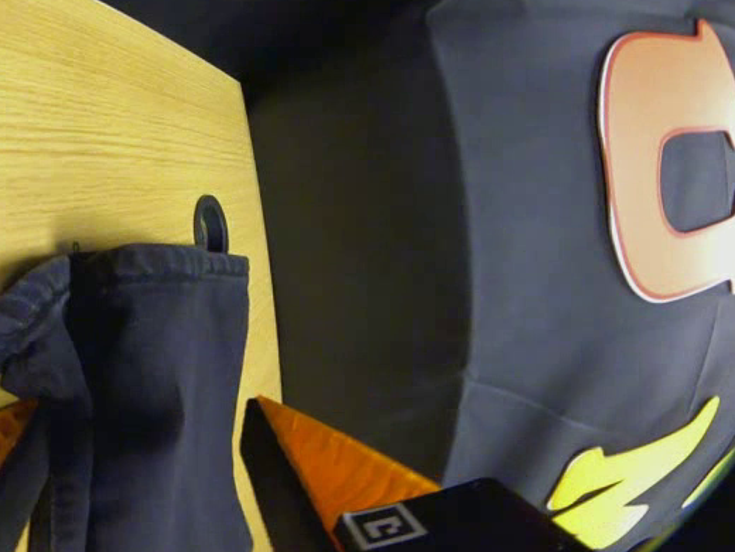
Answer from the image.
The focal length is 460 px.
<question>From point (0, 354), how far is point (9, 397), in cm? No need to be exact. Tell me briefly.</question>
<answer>The straight-line distance between point (0, 354) and point (9, 397) is 2 centimeters.</answer>
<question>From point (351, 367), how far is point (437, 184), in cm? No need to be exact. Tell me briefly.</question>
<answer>The straight-line distance between point (351, 367) and point (437, 184) is 19 centimeters.</answer>
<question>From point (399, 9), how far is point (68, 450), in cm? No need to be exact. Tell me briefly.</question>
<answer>The straight-line distance between point (399, 9) and point (68, 450) is 39 centimeters.</answer>
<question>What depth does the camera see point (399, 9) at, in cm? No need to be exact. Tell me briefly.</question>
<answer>Point (399, 9) lies at roughly 32 centimeters from the camera.</answer>
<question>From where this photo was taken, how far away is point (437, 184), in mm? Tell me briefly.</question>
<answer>Point (437, 184) has a depth from the camera of 354 millimeters.</answer>
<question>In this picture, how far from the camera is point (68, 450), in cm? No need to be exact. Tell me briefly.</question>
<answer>The depth of point (68, 450) is 11 centimeters.</answer>
